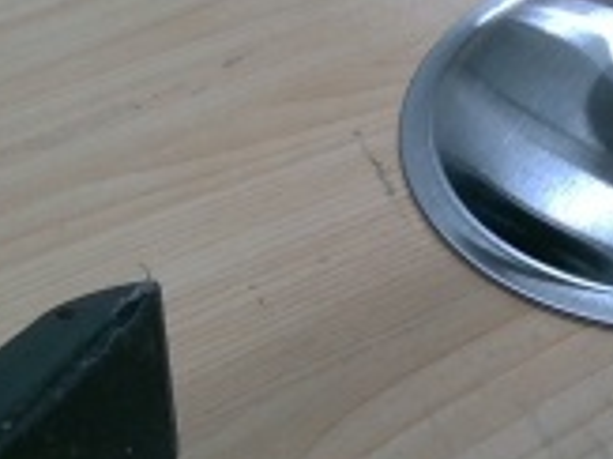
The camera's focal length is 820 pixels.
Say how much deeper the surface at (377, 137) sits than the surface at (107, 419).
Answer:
about 15.1 centimeters
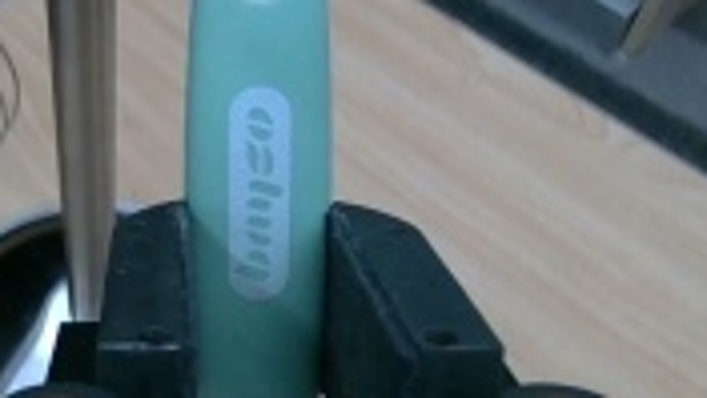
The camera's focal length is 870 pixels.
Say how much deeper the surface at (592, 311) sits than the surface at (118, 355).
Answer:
about 35.0 centimeters
